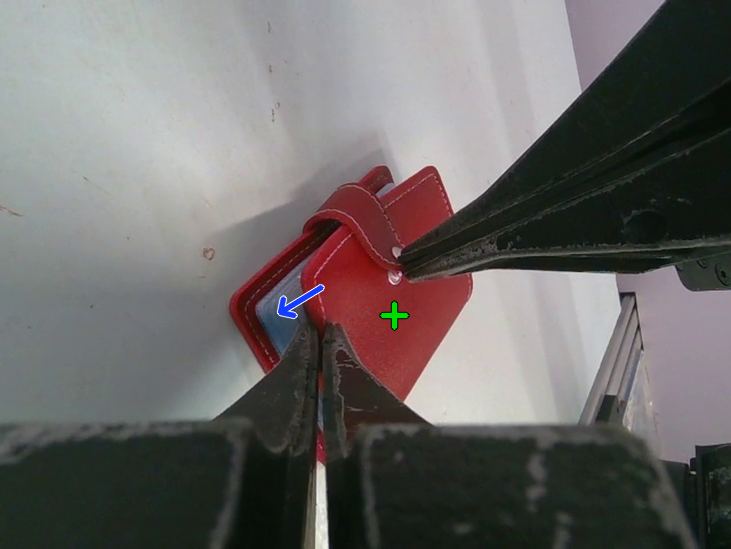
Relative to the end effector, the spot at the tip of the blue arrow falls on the left.
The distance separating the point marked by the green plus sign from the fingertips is 3 centimeters.
